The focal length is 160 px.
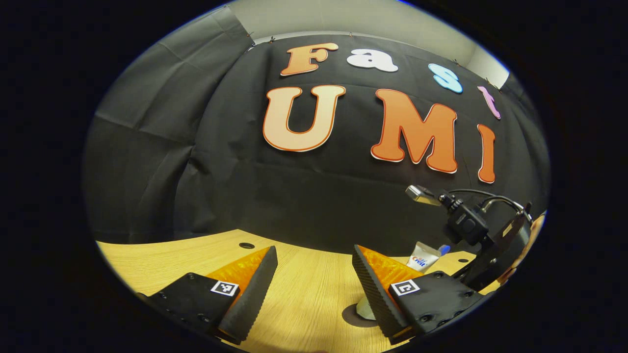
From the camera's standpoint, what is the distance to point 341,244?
0.541 metres

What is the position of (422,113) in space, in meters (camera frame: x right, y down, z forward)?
(0.419, -0.299, 0.444)

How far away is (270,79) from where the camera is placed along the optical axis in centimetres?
58.3

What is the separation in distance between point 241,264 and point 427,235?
648mm

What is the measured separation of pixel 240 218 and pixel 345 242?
1.481 feet

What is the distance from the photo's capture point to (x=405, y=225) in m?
0.485

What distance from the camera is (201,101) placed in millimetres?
486

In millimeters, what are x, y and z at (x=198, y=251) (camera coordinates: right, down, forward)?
(-377, 262, 361)

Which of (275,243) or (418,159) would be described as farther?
(275,243)

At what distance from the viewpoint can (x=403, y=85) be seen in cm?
46.1

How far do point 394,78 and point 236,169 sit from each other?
80.8 cm

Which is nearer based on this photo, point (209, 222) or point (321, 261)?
point (321, 261)

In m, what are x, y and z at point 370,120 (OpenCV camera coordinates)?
(0.197, -0.241, 0.486)

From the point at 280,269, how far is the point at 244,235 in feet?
0.879

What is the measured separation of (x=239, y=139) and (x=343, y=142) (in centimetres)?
42.0

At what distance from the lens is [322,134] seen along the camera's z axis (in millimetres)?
516

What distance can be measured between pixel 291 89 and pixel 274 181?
1.455 ft

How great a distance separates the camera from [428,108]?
0.438 metres

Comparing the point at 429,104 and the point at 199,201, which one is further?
the point at 199,201

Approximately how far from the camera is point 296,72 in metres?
0.556

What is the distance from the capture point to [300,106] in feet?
1.766
